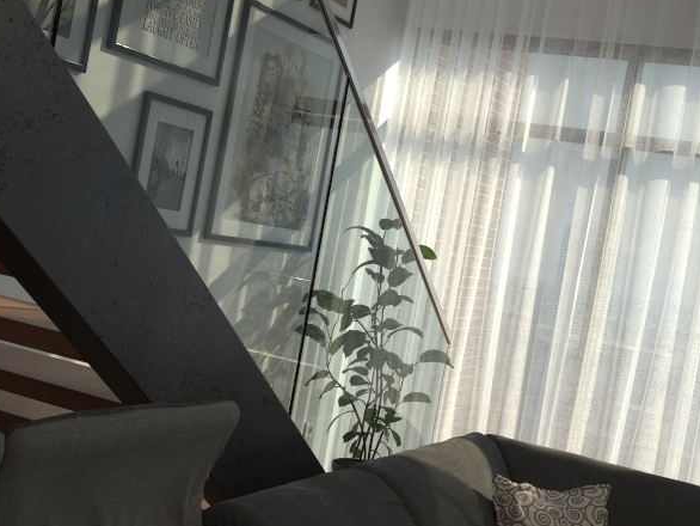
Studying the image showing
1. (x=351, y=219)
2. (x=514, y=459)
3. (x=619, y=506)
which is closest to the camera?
(x=351, y=219)

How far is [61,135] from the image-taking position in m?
1.80

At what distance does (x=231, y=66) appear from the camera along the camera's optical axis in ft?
7.46

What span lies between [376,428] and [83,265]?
1.56 m

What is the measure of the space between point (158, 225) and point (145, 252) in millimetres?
62

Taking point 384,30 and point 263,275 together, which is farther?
point 384,30

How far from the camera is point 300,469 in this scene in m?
2.77

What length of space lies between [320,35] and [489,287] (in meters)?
2.84

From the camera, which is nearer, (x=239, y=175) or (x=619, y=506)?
(x=239, y=175)

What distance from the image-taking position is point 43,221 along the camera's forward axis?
5.91 feet

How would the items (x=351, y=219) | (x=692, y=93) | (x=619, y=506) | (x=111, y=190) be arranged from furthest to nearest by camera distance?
1. (x=692, y=93)
2. (x=619, y=506)
3. (x=351, y=219)
4. (x=111, y=190)

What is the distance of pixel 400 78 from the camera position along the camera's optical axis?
5389mm

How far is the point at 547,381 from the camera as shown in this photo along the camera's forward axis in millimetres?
4977

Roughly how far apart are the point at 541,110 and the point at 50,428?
12.4 feet

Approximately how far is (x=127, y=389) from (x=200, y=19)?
0.76 metres

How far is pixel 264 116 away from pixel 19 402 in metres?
1.32

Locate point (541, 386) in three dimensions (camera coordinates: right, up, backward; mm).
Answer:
(927, -597, -5101)

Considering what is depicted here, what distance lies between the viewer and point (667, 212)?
188 inches

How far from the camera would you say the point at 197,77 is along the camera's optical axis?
7.14ft

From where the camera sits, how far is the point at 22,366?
2793 millimetres

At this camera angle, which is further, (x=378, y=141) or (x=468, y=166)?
(x=468, y=166)

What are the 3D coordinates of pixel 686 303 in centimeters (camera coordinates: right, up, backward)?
(151, -18, -470)

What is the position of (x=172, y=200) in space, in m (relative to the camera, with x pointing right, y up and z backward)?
(-0.36, 0.13, -2.18)
